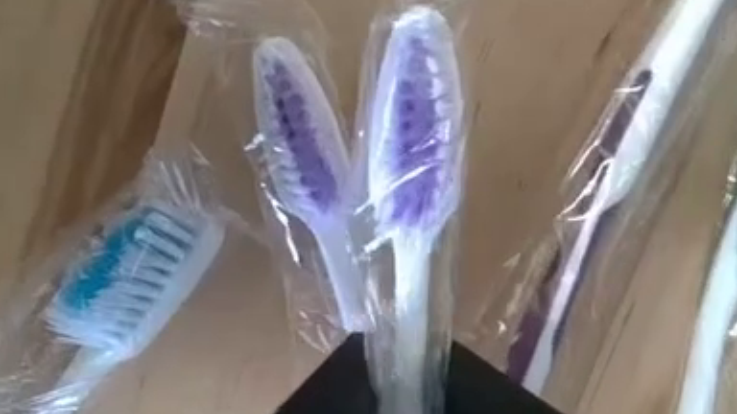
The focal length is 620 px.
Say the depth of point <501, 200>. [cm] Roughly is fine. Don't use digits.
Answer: Twelve centimetres
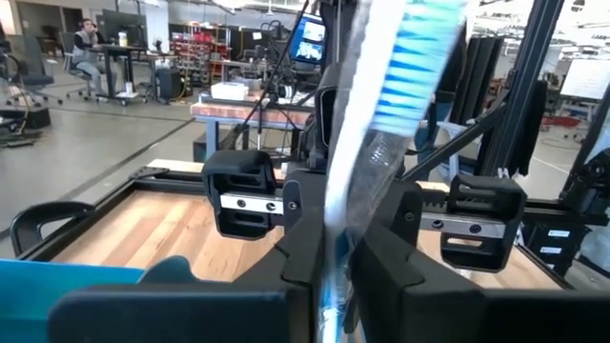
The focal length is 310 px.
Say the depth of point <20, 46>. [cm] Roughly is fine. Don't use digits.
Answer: Three hundred eighty-nine centimetres
